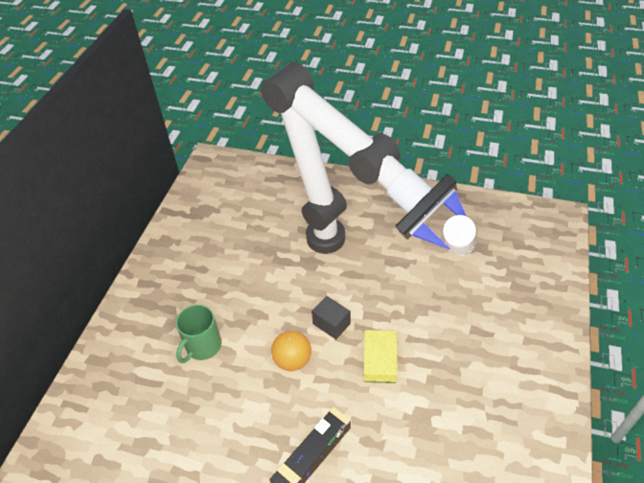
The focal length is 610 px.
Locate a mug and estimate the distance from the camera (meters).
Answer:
[195,325], 1.339 meters

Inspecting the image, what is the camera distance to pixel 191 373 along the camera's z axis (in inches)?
50.91

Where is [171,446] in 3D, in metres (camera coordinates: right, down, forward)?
(-0.293, 0.398, 1.192)

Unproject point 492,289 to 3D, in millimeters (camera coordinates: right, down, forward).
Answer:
(394, 112, 1400)

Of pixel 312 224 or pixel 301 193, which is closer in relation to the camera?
pixel 312 224

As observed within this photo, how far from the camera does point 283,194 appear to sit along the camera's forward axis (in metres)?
1.629

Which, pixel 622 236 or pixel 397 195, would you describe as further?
pixel 622 236

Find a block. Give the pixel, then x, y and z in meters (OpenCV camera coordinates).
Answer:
(331, 317), at (0.020, 0.163, 1.302)

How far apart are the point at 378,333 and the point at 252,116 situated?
182.8cm

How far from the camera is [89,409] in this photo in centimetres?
124.9

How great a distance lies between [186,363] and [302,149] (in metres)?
0.521

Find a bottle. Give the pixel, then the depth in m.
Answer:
[460,235], 1.097 m

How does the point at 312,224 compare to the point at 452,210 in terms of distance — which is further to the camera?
the point at 312,224

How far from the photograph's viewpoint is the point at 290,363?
4.057 feet

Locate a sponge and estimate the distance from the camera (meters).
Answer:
[380,356], 1.254 meters

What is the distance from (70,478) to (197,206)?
71.9cm

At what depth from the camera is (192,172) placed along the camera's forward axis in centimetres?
169.9

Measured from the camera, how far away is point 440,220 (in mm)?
1545

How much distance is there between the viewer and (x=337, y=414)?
1.175 m

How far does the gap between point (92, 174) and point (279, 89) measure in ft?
1.839

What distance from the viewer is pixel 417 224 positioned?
46.69 inches
